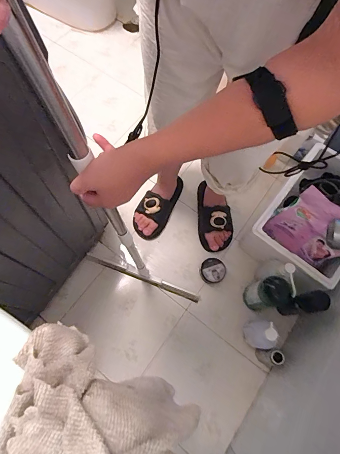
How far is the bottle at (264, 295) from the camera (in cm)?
87.8
